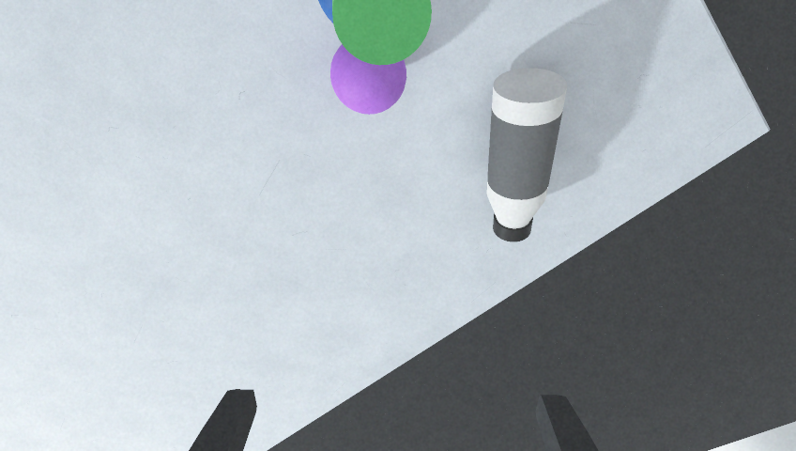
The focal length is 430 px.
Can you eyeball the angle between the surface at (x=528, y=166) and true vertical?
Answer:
84 deg
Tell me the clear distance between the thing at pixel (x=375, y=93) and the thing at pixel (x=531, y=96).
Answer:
5 centimeters
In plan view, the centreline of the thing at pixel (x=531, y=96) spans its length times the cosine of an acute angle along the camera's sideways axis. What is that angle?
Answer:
84 deg
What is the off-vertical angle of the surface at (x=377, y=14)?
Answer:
90 deg
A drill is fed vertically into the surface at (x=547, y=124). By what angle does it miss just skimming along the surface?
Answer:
73 deg
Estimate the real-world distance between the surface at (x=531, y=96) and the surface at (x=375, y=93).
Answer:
9 centimeters
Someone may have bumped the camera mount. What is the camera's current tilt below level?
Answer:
45 deg
